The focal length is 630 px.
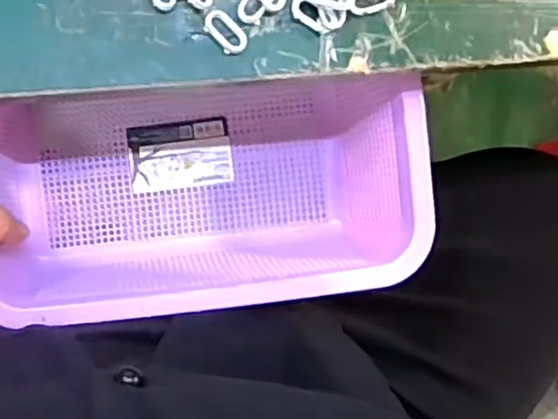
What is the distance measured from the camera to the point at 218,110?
16.46 inches

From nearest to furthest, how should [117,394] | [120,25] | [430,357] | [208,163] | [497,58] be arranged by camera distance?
[117,394] → [120,25] → [497,58] → [208,163] → [430,357]

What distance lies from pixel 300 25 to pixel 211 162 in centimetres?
12.4

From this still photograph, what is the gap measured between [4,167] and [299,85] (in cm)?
19.9

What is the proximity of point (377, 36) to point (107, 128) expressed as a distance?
18.0 centimetres

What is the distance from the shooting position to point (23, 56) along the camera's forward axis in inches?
11.68

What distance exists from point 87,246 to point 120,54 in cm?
14.8

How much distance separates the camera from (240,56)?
32.1 cm

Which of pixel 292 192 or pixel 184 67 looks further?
pixel 292 192

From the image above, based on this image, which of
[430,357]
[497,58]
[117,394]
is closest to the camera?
[117,394]

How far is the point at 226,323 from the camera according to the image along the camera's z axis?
34.0cm

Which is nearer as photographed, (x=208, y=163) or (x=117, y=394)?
(x=117, y=394)

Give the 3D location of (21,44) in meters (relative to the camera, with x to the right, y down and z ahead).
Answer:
(-0.128, -0.083, 0.296)

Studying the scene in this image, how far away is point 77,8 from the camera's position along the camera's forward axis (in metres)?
0.302

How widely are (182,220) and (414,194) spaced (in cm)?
15.4

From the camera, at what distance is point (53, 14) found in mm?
299

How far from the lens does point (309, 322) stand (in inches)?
15.69

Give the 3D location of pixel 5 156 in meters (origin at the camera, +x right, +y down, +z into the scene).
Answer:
(-0.169, -0.033, 0.368)

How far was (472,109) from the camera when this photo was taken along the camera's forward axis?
120.2cm

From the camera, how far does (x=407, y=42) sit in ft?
1.133

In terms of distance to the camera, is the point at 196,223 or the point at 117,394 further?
the point at 196,223

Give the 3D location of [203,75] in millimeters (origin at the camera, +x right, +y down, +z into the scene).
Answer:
(-39, -68, 318)

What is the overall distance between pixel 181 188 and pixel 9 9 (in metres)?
0.166
